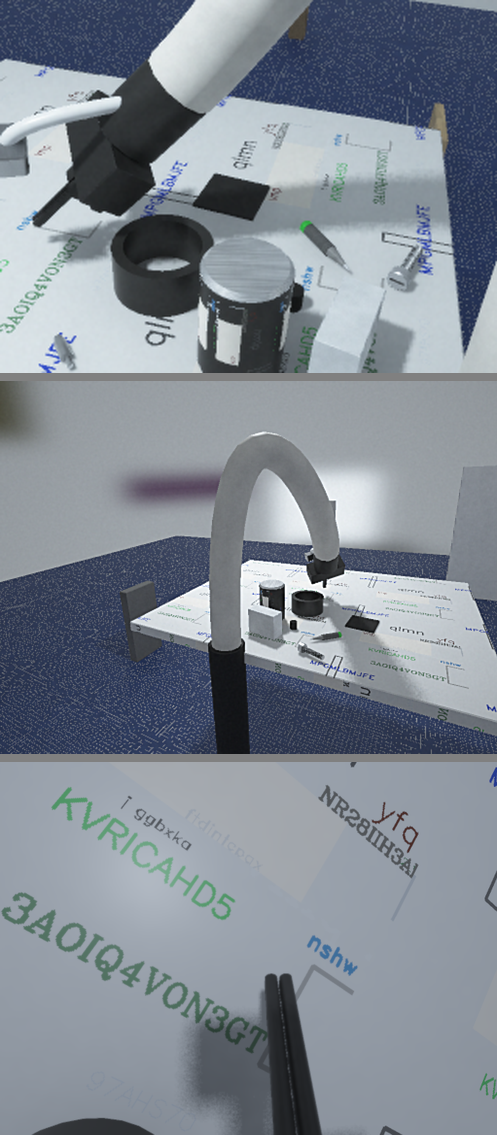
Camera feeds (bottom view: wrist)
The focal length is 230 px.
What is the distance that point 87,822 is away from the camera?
11.3 centimetres

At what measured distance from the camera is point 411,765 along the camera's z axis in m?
0.16

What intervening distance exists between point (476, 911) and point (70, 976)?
10.46 inches

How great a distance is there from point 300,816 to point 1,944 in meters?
0.17

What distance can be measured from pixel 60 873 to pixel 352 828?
166mm

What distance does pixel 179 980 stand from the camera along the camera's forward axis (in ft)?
0.40

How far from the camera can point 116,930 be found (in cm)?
11.5

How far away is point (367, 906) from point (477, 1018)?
12.4 cm

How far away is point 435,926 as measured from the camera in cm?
16.4

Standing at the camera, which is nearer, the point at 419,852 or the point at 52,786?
the point at 52,786

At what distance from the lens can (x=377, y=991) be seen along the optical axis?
0.493 ft

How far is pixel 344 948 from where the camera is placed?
0.477 ft

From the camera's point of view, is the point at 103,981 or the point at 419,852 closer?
the point at 103,981

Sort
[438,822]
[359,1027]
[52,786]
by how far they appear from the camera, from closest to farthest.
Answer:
[52,786] < [359,1027] < [438,822]

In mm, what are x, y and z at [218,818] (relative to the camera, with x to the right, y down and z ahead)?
(-17, -72, 128)

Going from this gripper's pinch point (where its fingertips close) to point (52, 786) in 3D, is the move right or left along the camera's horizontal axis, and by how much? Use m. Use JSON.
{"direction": "left", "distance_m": 0.106}

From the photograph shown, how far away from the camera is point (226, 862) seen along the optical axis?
129 mm

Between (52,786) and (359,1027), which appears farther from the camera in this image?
(359,1027)

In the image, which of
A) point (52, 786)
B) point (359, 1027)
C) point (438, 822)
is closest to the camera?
point (52, 786)

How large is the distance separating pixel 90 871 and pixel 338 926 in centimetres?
13.9

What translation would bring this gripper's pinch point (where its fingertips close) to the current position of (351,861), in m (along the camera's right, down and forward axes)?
(0.053, -0.070, 0.046)

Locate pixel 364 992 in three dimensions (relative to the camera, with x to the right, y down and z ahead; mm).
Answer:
(74, 28, 148)

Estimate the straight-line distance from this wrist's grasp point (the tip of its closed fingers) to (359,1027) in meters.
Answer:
0.08

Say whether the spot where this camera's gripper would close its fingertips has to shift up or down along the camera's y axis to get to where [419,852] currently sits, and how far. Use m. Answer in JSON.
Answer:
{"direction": "up", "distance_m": 0.081}

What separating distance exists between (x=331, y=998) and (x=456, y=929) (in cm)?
11.3

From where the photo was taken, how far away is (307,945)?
0.14 metres

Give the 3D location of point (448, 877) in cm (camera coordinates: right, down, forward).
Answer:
(14.5, -5.1, 16.8)
